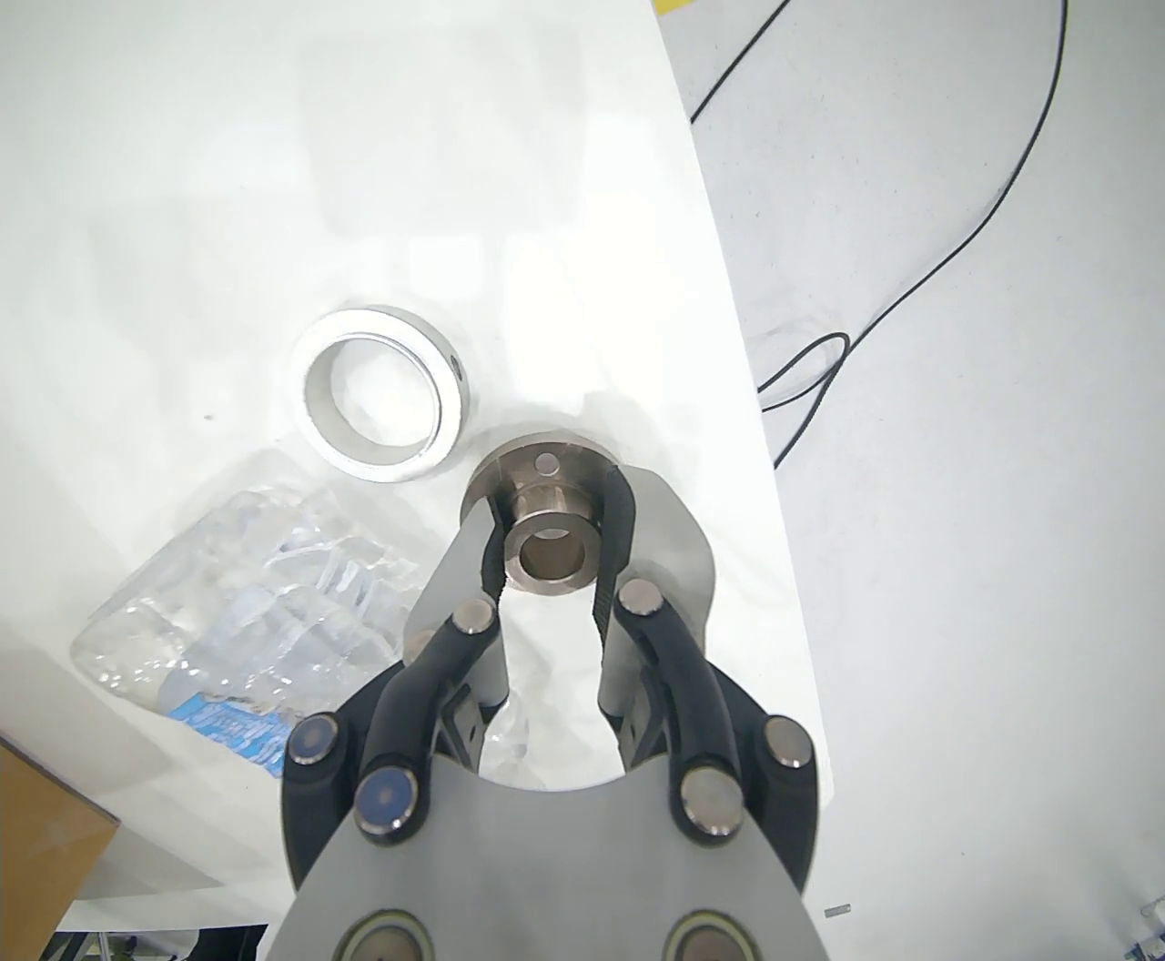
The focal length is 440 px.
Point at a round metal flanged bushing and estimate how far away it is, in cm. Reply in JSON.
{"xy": [402, 331], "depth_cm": 11.9}
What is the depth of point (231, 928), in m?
0.372
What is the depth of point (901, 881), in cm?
128.0
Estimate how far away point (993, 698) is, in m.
1.032
